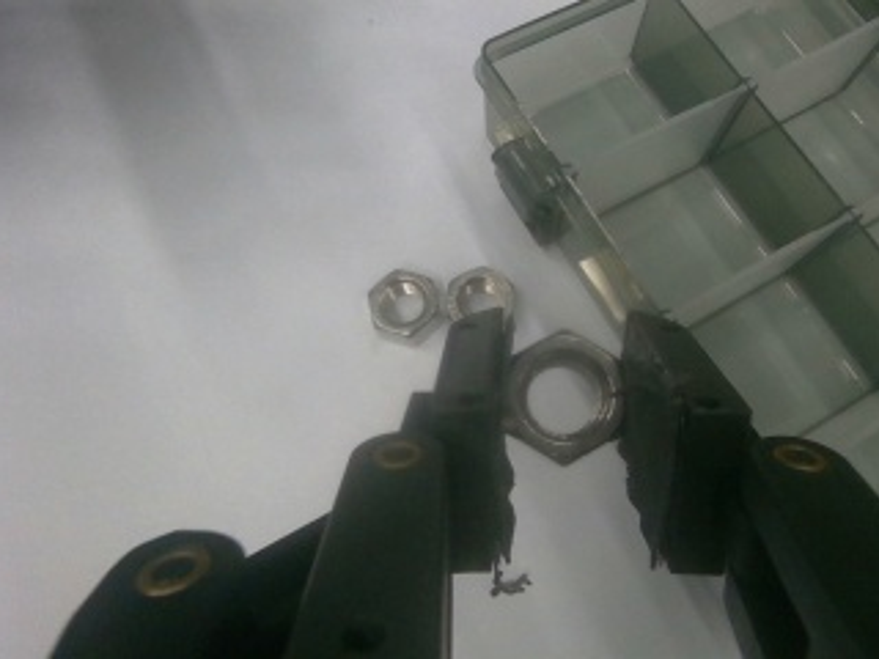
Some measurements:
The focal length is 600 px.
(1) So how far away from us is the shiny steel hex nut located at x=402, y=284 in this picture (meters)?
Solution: Close to 0.187 meters.
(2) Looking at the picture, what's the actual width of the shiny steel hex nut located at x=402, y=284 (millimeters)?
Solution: 21 millimeters wide.
